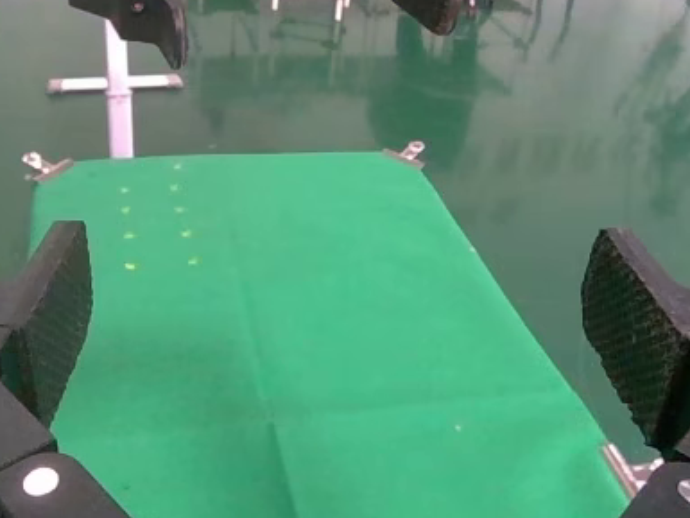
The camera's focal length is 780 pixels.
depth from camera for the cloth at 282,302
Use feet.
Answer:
3.3 feet
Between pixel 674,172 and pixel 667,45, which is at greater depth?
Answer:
Pixel 667,45
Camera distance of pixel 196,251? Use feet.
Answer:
3.5 feet
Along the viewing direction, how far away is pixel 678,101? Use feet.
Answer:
10.0 feet
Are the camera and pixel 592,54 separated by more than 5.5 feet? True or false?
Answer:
True
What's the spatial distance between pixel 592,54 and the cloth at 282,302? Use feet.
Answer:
9.1 feet
